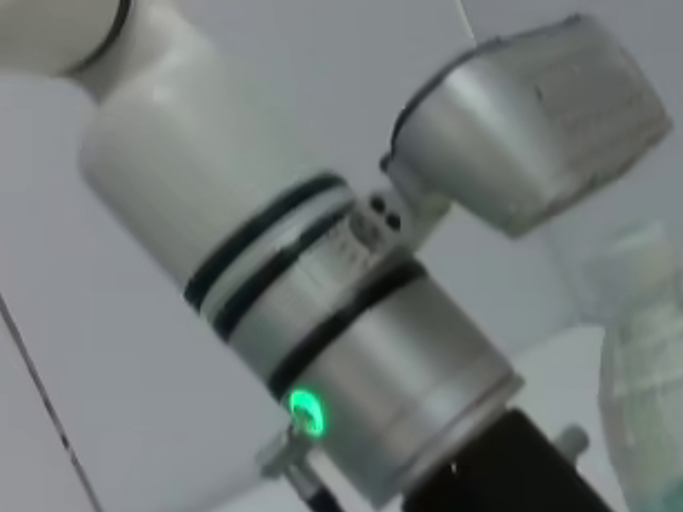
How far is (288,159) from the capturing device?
0.403m

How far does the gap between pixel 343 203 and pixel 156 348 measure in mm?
601

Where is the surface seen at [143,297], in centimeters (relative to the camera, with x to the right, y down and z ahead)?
(-13.9, 2.9, 97.6)

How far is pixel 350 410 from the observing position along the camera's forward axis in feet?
1.258

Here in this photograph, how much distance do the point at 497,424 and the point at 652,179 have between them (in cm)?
58.3

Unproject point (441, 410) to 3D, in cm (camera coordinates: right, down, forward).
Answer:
(2.8, 4.4, 37.7)

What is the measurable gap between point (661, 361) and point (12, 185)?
0.606 metres

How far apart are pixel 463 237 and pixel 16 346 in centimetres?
34.6

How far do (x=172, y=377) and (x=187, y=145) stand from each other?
1.985 feet

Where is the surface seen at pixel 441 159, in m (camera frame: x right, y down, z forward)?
(0.028, -0.028, 0.382)

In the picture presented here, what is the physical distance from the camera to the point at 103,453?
969mm

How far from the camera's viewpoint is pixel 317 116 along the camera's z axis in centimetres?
102.1

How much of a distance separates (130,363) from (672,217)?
0.397 metres

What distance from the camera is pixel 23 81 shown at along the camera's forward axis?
3.094ft

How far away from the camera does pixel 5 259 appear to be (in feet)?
3.091

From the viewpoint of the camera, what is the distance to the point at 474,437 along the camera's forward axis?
1.241ft

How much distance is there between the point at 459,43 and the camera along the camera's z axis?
1.062 meters

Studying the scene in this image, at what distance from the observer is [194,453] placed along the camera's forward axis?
39.05 inches
